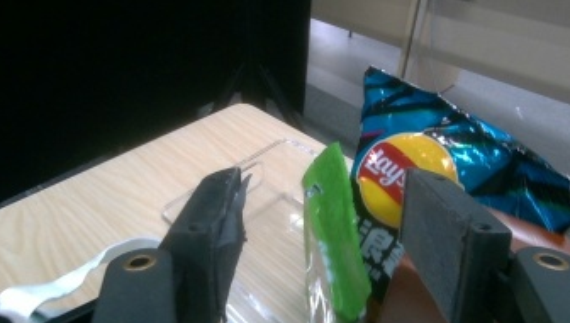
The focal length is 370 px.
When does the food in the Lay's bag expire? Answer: I can't tell the expiry date from this photo.
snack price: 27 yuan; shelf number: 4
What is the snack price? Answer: The snack price is 27 yuan.
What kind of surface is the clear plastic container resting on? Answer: A light wood-grain tabletop.
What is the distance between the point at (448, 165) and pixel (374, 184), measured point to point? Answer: about 43 millimetres
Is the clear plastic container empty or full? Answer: The part of the clear plastic container that can be seen looks empty.
